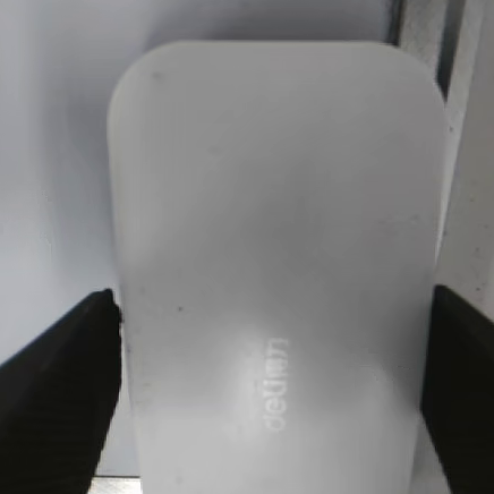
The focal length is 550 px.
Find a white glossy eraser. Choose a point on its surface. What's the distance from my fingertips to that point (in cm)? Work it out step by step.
Where the fingertips would meet: pixel (266, 325), depth ~ 12.1 cm
White glossy eraser: pixel (275, 240), depth ~ 10.1 cm
Forward = object depth - fingertip depth = 10.1 - 12.1 = -2.0 cm
Right of the fingertips ~ 0.2 cm
Down from the fingertips ~ -2.0 cm
Straight-line distance = sqrt(forward**2 + right**2 + down**2) = sqrt((-2.0)**2 + 0.2**2 + (-2.0)**2) = 2.8 cm
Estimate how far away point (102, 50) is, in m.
0.126
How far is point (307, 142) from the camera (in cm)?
9.8
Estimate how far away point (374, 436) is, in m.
0.112
